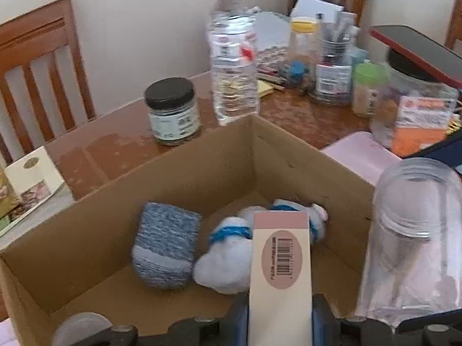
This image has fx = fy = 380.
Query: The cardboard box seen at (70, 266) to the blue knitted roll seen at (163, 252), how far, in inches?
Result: 3.7 inches
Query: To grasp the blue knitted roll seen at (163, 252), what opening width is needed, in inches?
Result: 2.2 inches
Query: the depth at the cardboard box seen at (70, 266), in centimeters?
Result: 31.7 centimeters
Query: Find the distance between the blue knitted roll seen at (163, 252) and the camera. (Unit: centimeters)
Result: 33.3 centimeters
